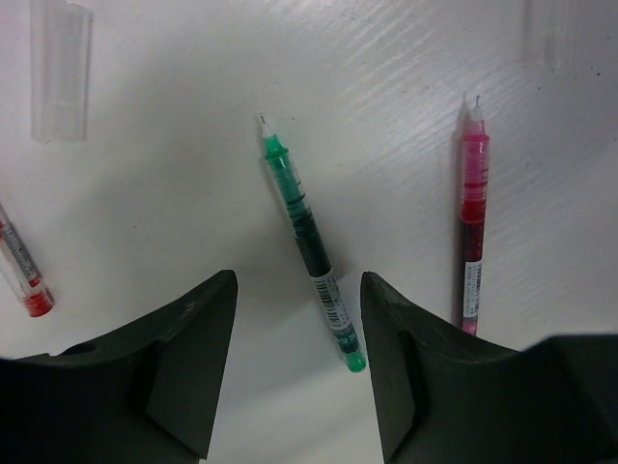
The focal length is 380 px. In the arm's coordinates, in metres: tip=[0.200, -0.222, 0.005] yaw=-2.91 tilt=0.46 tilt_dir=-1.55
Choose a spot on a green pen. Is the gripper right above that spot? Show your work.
Green pen: pixel (307, 237)
Spot straight below the gripper: (295, 269)
Error right in the image ≈ 0.004 m
Error up in the image ≈ 0.018 m
Image right, in the arm's axes = (cos(yaw), sin(yaw)) = (cos(-2.91), sin(-2.91)) = (-0.973, -0.230)
Image up, in the arm's axes = (-sin(yaw), cos(yaw)) = (0.230, -0.973)
Move = error right * image right + error up * image up = 0.004 * (-0.973, -0.230) + 0.018 * (0.230, -0.973) = (0.000, -0.018) m
Goal = tip + move = (0.200, -0.222) + (0.000, -0.018) = (0.200, -0.240) m
Length of the move = sqrt(0.000^2 + (-0.018)^2) = 0.018 m
Lined up (within 0.02 m)? 0.018 < 0.02, so yes
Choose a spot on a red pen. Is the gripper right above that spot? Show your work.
Red pen: pixel (475, 139)
Spot straight below the gripper: (295, 269)
Error right in the image ≈ 0.066 m
Error up in the image ≈ 0.052 m
Image right, in the arm's axes = (cos(yaw), sin(yaw)) = (cos(-2.91), sin(-2.91)) = (-0.973, -0.230)
Image up, in the arm's axes = (-sin(yaw), cos(yaw)) = (0.230, -0.973)
Move = error right * image right + error up * image up = 0.066 * (-0.973, -0.230) + 0.052 * (0.230, -0.973) = (-0.052, -0.066) m
Goal = tip + move = (0.200, -0.222) + (-0.052, -0.066) = (0.148, -0.288) m
Length of the move = sqrt((-0.052)^2 + (-0.066)^2) = 0.084 m
Lined up (within 0.02 m)? 0.084 >= 0.02, so no
